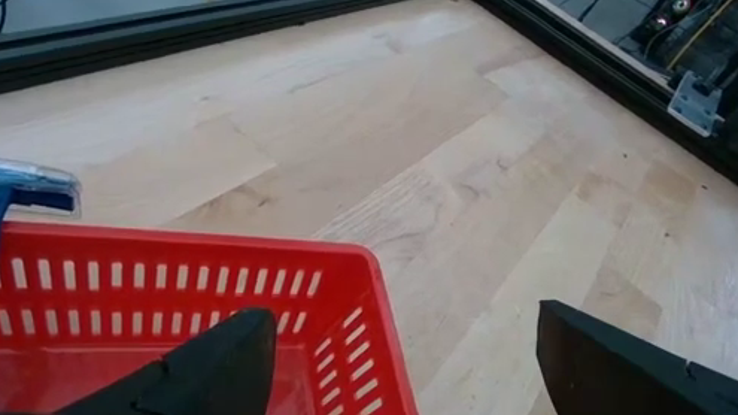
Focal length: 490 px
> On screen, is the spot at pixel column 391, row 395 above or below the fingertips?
below
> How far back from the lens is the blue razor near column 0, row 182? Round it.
14 centimeters
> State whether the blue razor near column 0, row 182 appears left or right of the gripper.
left
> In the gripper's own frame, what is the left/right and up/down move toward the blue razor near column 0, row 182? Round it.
12 centimeters to the left, then 2 centimeters up
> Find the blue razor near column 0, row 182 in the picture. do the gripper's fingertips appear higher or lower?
lower
